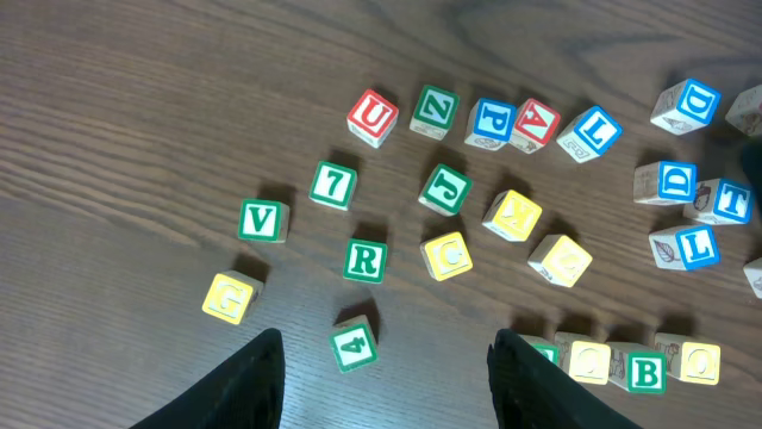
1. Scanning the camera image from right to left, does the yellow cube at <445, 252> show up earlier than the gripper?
yes
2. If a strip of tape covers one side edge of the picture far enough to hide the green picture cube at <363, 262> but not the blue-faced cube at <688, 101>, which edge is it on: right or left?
left
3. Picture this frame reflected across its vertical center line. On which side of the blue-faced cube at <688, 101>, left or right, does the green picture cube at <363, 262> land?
right
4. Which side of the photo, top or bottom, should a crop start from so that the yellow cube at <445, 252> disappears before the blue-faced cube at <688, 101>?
bottom
